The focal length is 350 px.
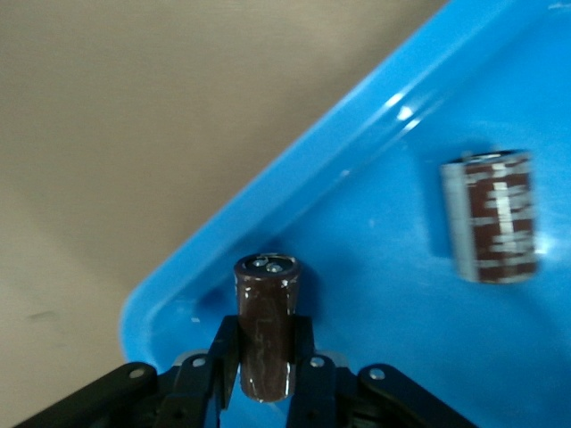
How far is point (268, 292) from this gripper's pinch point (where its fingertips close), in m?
0.04

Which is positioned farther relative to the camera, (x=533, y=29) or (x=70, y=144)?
(x=70, y=144)

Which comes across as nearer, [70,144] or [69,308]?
[70,144]

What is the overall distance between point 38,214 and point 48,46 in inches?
3.42

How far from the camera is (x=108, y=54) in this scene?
6.40 inches

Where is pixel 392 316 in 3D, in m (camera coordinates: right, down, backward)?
(0.050, 0.048, -0.166)

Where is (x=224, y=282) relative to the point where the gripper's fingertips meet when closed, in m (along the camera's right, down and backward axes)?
(-0.021, -0.031, -0.004)

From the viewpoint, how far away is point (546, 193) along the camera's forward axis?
14.2 centimetres

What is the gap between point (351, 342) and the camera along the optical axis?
17.2cm

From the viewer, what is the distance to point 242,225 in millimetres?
138

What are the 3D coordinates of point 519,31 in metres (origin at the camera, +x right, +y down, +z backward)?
(0.086, -0.069, -0.128)

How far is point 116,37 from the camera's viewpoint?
16.0cm

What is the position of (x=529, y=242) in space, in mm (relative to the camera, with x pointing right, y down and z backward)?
(88, 9, -125)

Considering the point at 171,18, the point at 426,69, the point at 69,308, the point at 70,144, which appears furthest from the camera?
the point at 69,308

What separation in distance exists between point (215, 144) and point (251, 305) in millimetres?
76

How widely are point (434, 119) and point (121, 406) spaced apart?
0.492 feet

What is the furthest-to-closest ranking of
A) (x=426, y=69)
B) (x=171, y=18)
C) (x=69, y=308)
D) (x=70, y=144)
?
(x=69, y=308) → (x=70, y=144) → (x=171, y=18) → (x=426, y=69)

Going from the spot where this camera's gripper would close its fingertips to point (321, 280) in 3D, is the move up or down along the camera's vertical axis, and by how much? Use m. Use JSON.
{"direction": "up", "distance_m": 0.032}

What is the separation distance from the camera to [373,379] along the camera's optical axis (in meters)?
0.11

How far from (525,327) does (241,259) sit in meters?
0.13

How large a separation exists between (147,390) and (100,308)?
0.11 m

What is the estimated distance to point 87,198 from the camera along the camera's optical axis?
182 millimetres

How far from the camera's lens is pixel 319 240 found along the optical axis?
6.36 inches

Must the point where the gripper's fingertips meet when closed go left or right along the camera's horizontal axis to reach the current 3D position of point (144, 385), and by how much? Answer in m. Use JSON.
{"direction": "left", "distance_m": 0.034}

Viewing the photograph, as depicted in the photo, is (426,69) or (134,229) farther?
(134,229)

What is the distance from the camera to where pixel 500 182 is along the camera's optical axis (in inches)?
4.70

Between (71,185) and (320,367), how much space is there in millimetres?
157
